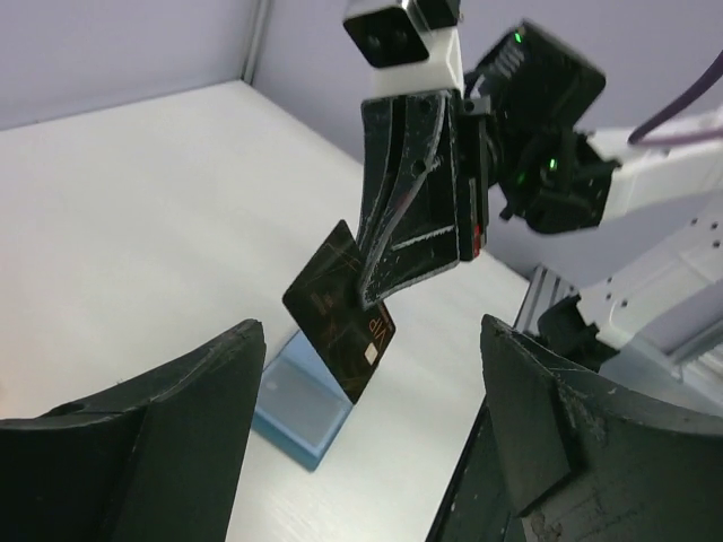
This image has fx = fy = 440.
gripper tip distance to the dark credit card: 7.3 centimeters.
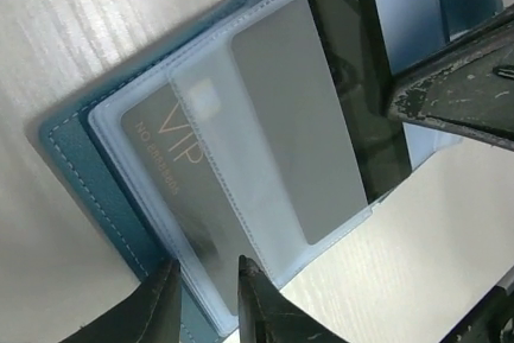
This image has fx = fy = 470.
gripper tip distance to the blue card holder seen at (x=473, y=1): 15.7 centimeters.
